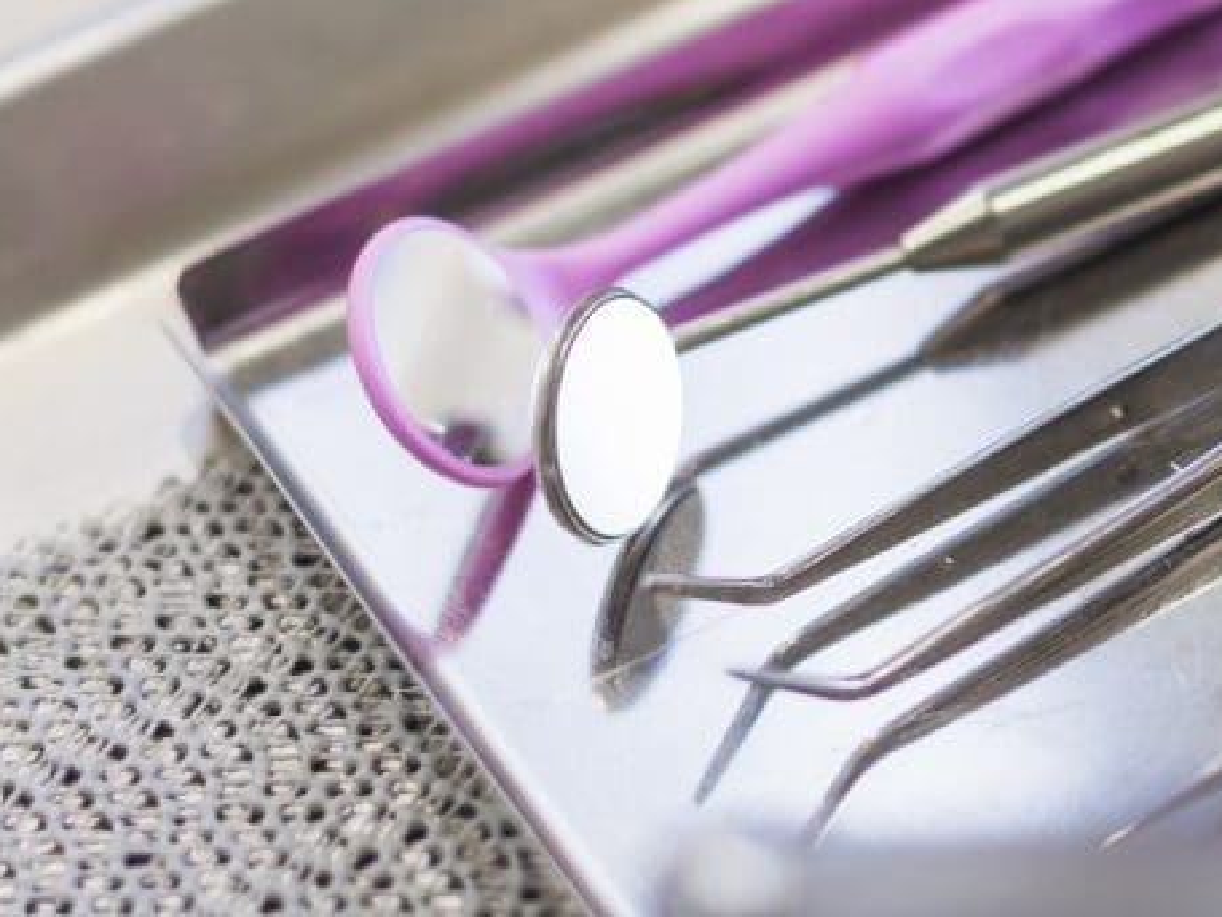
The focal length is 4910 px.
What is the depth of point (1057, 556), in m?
0.420
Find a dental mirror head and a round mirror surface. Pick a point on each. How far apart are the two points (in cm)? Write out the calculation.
Dental mirror head: pixel (443, 352), depth ~ 43.0 cm
Round mirror surface: pixel (609, 416), depth ~ 41.8 cm
Offset in the image plane ~ 1.7 cm
Depth offset = 43.0 - 41.8 = 1.2 cm
Straight-line distance = sqrt(offset in the image plane**2 + depth offset**2) = sqrt(1.7**2 + 1.2**2) = 2.1 cm
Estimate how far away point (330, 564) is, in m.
0.433
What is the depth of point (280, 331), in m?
0.448
